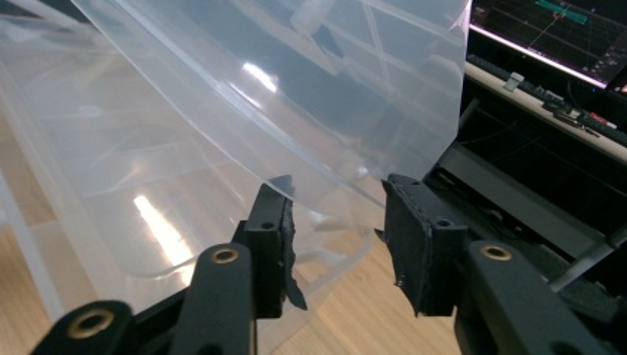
Query: Between the spot at (388,323) and the spot at (586,206), which is at greater depth? Reply in plain English.
Result: Of the spot at (388,323) and the spot at (586,206), the camera is farther from the spot at (586,206).
Query: How much distance separates the camera from the spot at (578,228)? Reply in plain English.
Result: The spot at (578,228) appears at a camera distance of 1.3 metres.
Query: Would you say the spot at (487,181) sits under 3 metres away from the camera?
Result: Yes.
Query: Please compute the straight-line distance between the spot at (586,206) and the spot at (578,228). Reply in plain English.
Result: Measured point to point, the spot at (586,206) and the spot at (578,228) are 0.2 metres apart.
Query: Tell me by how much the spot at (521,160) is farther from the camera than the spot at (309,167). Reply in plain English.
Result: Along the optical axis, the spot at (521,160) lies beyond the spot at (309,167) by 1.5 metres.
Query: What is the distance between the camera and the spot at (586,264)? Reply in plain English.
Result: The spot at (586,264) has a depth from the camera of 1.3 metres.
